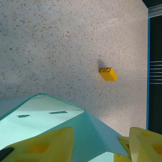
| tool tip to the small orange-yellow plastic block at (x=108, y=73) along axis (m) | 0.240 |
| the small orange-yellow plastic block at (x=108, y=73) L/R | right |
